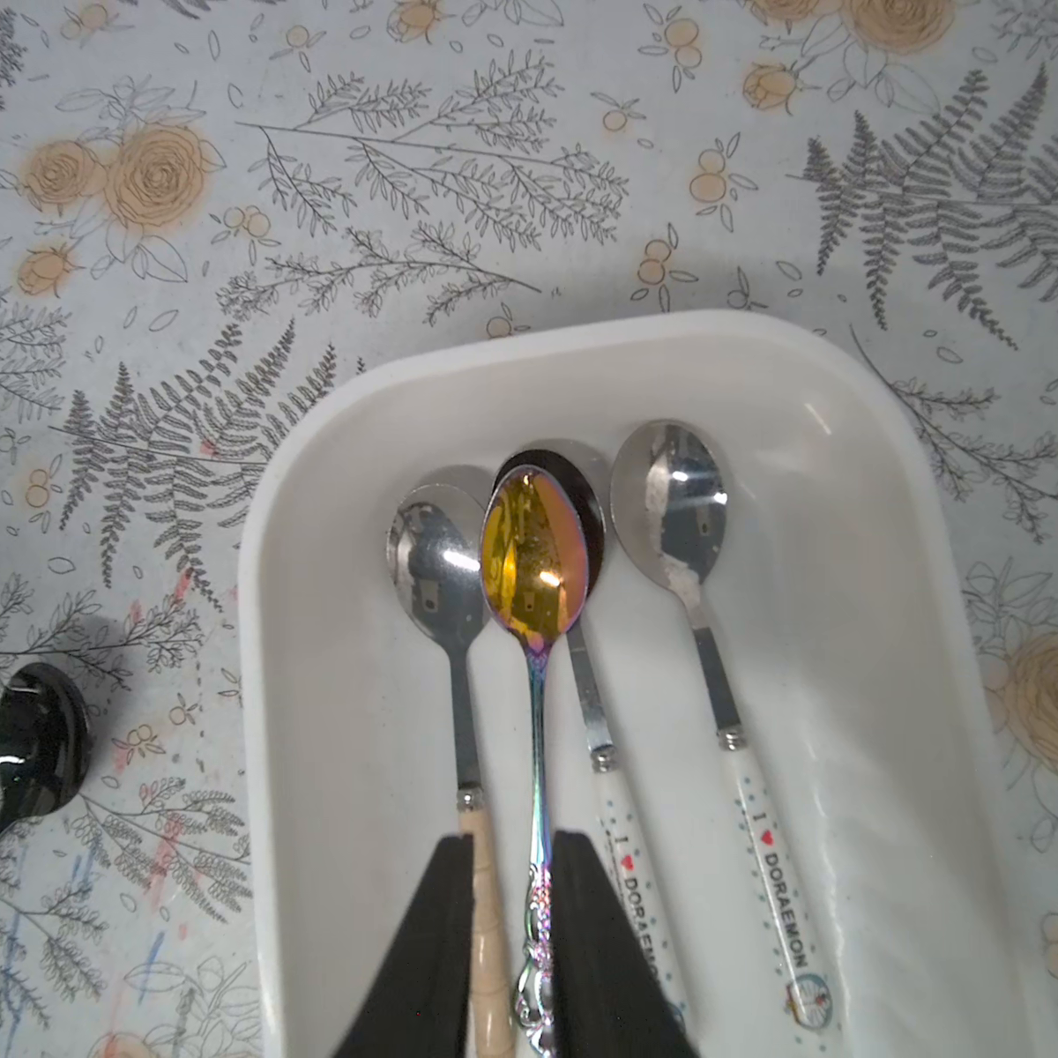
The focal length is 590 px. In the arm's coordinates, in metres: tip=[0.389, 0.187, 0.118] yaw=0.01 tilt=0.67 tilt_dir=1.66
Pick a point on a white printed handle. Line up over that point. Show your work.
White printed handle: at (810, 1001)
Spot straight below the gripper: (535, 764)
Error right in the picture ~ 0.078 m
Error up in the picture ~ -0.058 m
Picture right, in the arm's axes = (cos(yaw), sin(yaw)) = (cos(0.01), sin(0.01)) = (1.000, 0.010)
Picture up, in the arm's axes = (-sin(yaw), cos(yaw)) = (-0.010, 1.000)
Move = error right * picture right + error up * picture up = 0.078 * (1.000, 0.010) + (-0.058) * (-0.010, 1.000) = (0.079, -0.057) m
New position = tip + move = (0.389, 0.187) + (0.079, -0.057) = (0.468, 0.130) m
Distance to move = sqrt(0.079**2 + (-0.057)**2) = 0.097 m
Lined up to begin with (within 0.02 m)? 0.097 >= 0.02, so no
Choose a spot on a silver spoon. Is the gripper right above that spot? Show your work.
Silver spoon: at (669, 482)
Spot straight below the gripper: (535, 764)
Error right in the picture ~ 0.042 m
Error up in the picture ~ 0.081 m
Picture right, in the arm's axes = (cos(yaw), sin(yaw)) = (cos(0.01), sin(0.01)) = (1.000, 0.010)
Picture up, in the arm's axes = (-sin(yaw), cos(yaw)) = (-0.010, 1.000)
Move = error right * picture right + error up * picture up = 0.042 * (1.000, 0.010) + 0.081 * (-0.010, 1.000) = (0.041, 0.081) m
New position = tip + move = (0.389, 0.187) + (0.041, 0.081) = (0.430, 0.268) m
Distance to move = sqrt(0.041**2 + 0.081**2) = 0.091 m
Lined up (within 0.02 m)? 0.091 >= 0.02, so no
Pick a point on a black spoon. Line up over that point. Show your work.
Black spoon: at (40, 711)
Spot straight below the gripper: (535, 764)
Error right in the picture ~ -0.154 m
Error up in the picture ~ 0.015 m
Picture right, in the arm's axes = (cos(yaw), sin(yaw)) = (cos(0.01), sin(0.01)) = (1.000, 0.010)
Picture up, in the arm's axes = (-sin(yaw), cos(yaw)) = (-0.010, 1.000)
Move = error right * picture right + error up * picture up = -0.154 * (1.000, 0.010) + 0.015 * (-0.010, 1.000) = (-0.154, 0.013) m
New position = tip + move = (0.389, 0.187) + (-0.154, 0.013) = (0.235, 0.200) m
Distance to move = sqrt((-0.154)**2 + 0.013**2) = 0.155 m
Lined up to begin with (within 0.02 m)? 0.155 >= 0.02, so no
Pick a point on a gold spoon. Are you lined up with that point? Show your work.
Gold spoon: at (533, 534)
Spot straight below the gripper: (535, 764)
Error right in the picture ~ 0.001 m
Error up in the picture ~ 0.065 m
Picture right, in the arm's axes = (cos(yaw), sin(yaw)) = (cos(0.01), sin(0.01)) = (1.000, 0.010)
Picture up, in the arm's axes = (-sin(yaw), cos(yaw)) = (-0.010, 1.000)
Move = error right * picture right + error up * picture up = 0.001 * (1.000, 0.010) + 0.065 * (-0.010, 1.000) = (0.000, 0.065) m
New position = tip + move = (0.389, 0.187) + (0.000, 0.065) = (0.389, 0.252) m
Distance to move = sqrt(0.000**2 + 0.065**2) = 0.065 m
Lined up (within 0.02 m)? 0.065 >= 0.02, so no
